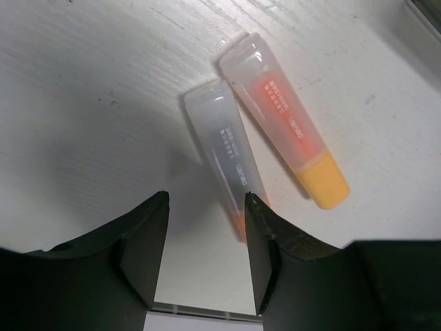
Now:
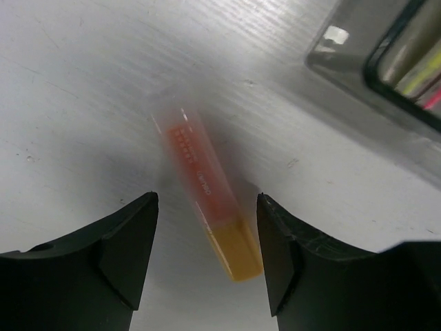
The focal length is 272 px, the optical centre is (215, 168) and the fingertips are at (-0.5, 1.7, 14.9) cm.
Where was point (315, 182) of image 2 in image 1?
[382, 117]
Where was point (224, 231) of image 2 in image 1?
[316, 167]
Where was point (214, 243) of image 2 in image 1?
[304, 181]
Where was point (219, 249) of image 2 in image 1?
[310, 184]
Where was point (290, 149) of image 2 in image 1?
[371, 86]
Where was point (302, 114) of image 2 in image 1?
[388, 50]
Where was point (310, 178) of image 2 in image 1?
[380, 113]
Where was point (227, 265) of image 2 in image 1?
[317, 197]
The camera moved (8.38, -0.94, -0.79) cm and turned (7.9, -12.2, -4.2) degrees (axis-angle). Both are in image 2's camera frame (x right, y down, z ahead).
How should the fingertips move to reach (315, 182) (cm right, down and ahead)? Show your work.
In image 1: (382, 117)
Lens distortion: small
With the camera's turn undone = (382, 117) rotated by (-7.9, 12.2, 4.2) degrees = (474, 166)
Parallax in x = 474 - 315 = 159 px
Pixels from centre = 474 - 215 = 259 px
Depth = (focal length * move right - pixels from centre * move ahead) / parallax = (272 * 8.38 - 259 * (-0.79)) / 159 = (2279.36 - (-204.61)) / 159 = 2483.97 / 159 = 15.6 cm
Right of the camera = (x - centre x) * depth / focal length = (315 - 215) * 15.6 / 272 = 5.7 cm
Down from the camera = (y - centre y) * depth / focal length = (182 - 168) * 15.6 / 272 = 0.8 cm
From the fingertips = (right, down, depth) - fingertips = (5.7, 0.8, 15.6) - (-0.5, 1.7, 14.9) = (6.2, -0.9, 0.7) cm
Would the fingertips close on that exact spot? no
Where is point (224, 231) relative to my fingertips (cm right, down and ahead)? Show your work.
In image 1: (316, 167)
Lens distortion: small
With the camera's turn undone = (316, 167) rotated by (-7.9, 12.2, 4.2) degrees = (389, 218)
Parallax in x = 389 - 224 = 165 px
Pixels from centre = 389 - 215 = 174 px
Depth = (focal length * move right - pixels from centre * move ahead) / parallax = (272 * 8.38 - 174 * (-0.79)) / 165 = (2279.36 - (-137.46)) / 165 = 2416.82 / 165 = 14.6 cm
Right of the camera = (x - centre x) * depth / focal length = (224 - 215) * 14.6 / 272 = 0.5 cm
Down from the camera = (y - centre y) * depth / focal length = (231 - 168) * 14.6 / 272 = 3.4 cm
From the fingertips = (right, down, depth) - fingertips = (0.5, 3.4, 14.6) - (-0.5, 1.7, 14.9) = (1.0, 1.7, -0.3) cm
Would the fingertips close on that exact spot? yes
